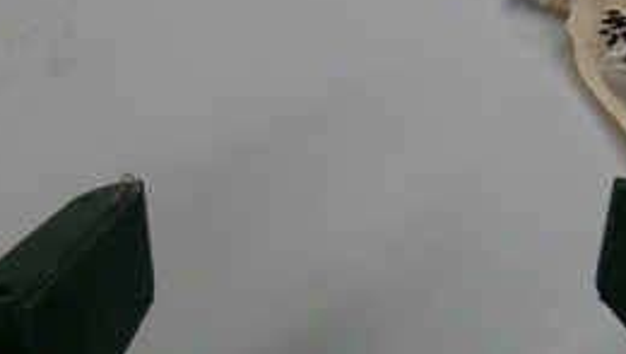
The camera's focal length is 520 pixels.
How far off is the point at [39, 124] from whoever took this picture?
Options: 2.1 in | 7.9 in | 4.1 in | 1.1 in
7.9 in
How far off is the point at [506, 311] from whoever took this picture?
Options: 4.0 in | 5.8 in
5.8 in
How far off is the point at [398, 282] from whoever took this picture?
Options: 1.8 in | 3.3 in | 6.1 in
6.1 in
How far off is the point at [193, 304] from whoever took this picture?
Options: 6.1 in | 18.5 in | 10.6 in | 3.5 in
6.1 in
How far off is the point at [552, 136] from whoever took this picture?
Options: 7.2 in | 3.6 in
7.2 in
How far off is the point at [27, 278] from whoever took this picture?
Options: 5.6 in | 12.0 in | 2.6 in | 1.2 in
2.6 in
